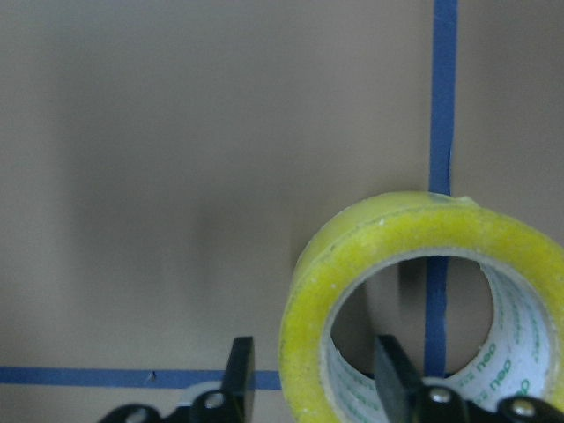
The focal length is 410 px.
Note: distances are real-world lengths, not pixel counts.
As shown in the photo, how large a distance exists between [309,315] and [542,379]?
0.09 m

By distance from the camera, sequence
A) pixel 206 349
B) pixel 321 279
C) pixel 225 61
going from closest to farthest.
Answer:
pixel 321 279 < pixel 225 61 < pixel 206 349

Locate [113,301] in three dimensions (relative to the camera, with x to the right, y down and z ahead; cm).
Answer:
(-8.5, 4.5, 20.5)

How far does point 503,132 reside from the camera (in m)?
0.18

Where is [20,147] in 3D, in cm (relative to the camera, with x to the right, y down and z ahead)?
(-12.8, -3.1, 19.8)

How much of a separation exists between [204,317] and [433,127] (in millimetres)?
139

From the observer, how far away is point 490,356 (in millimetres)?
188

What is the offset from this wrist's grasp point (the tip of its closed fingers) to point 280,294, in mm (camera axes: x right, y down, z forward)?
(-13, -18, 37)

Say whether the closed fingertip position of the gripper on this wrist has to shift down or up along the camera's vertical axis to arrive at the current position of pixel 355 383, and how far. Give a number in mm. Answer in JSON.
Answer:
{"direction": "down", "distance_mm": 23}

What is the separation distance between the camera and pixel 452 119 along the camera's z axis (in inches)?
7.07

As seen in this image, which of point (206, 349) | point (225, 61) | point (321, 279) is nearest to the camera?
point (321, 279)

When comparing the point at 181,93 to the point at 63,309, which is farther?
the point at 63,309

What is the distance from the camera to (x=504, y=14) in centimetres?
17.2

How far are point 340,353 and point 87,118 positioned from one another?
165mm

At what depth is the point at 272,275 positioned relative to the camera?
0.20 m

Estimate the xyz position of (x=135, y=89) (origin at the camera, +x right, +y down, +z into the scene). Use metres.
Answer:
(-0.069, -0.057, 0.190)

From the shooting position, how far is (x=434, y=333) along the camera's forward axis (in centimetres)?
19.4

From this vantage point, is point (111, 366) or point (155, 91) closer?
point (155, 91)

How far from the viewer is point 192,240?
197 millimetres

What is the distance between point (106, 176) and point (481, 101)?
175 mm

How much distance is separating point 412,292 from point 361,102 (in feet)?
0.30

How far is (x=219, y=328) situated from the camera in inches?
7.97

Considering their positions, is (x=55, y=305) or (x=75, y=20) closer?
(x=75, y=20)

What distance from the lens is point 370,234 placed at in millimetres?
143

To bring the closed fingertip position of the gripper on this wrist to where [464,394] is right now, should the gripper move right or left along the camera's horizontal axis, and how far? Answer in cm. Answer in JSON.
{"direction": "right", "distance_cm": 4.4}

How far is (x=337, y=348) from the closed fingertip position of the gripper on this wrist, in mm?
42
